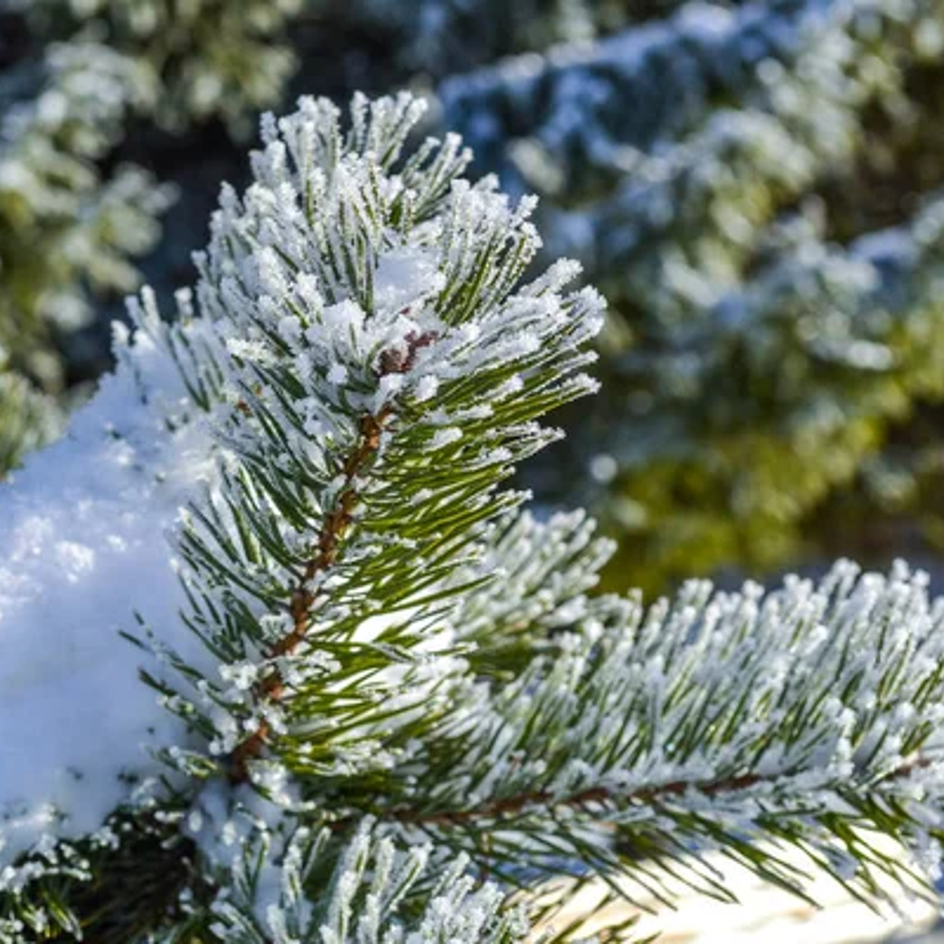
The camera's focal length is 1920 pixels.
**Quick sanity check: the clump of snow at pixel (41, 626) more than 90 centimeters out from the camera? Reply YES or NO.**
NO

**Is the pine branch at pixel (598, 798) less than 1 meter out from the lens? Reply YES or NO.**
YES

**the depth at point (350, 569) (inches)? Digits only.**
22.1

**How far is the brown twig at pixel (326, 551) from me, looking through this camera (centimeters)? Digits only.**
55.7

